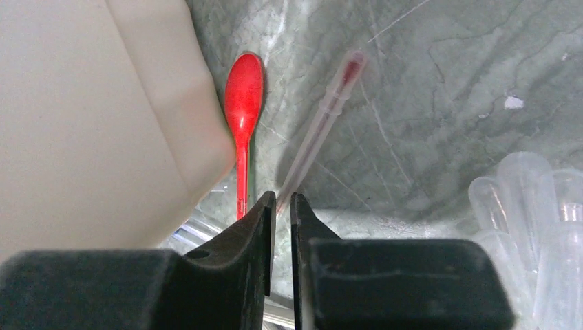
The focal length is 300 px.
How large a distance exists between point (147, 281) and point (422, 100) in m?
0.095

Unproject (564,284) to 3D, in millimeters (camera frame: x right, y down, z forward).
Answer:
(94, 42, 101)

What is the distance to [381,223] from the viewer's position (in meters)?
0.131

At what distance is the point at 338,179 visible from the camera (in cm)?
13.3

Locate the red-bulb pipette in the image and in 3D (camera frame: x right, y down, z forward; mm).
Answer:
(244, 89), at (-20, -32, 127)

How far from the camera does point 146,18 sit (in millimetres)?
109

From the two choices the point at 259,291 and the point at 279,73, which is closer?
the point at 259,291

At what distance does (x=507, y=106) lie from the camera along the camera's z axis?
86mm

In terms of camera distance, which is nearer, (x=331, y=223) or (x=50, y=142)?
(x=50, y=142)

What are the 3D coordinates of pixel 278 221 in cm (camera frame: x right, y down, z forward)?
(-0.7, 3.2, 17.0)

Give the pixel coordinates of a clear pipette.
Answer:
[323,117]

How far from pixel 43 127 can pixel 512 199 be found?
0.468 ft

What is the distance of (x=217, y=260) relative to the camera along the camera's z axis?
0.070 m

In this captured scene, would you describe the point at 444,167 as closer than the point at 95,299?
No

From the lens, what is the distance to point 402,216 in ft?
0.407

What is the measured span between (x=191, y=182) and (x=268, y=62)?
6.0cm

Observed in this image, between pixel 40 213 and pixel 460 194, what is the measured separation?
0.130 m

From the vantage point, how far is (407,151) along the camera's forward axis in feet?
0.360

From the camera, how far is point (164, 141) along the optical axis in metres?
0.113
